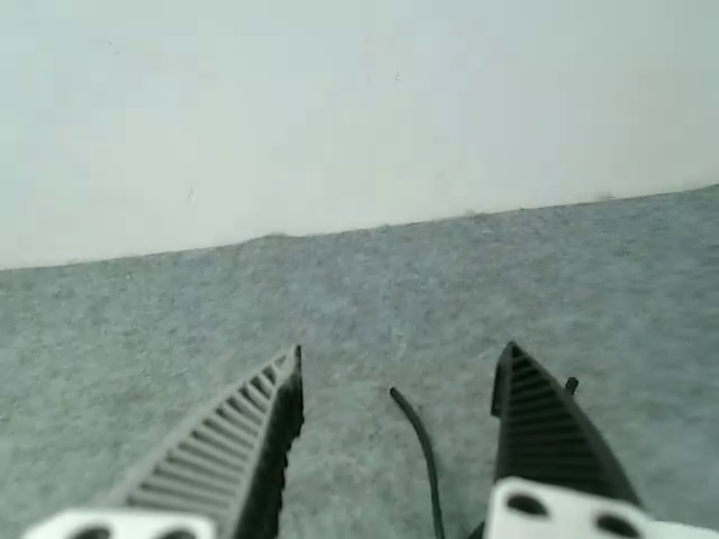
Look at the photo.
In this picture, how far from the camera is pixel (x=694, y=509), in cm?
21.2 centimetres.
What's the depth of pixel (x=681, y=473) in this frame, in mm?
227 millimetres.
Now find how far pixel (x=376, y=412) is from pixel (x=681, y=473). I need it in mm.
145 millimetres.
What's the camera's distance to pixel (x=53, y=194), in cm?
44.5 centimetres.
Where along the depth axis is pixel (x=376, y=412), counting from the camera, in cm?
27.9 centimetres.
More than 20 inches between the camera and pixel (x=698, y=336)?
No.
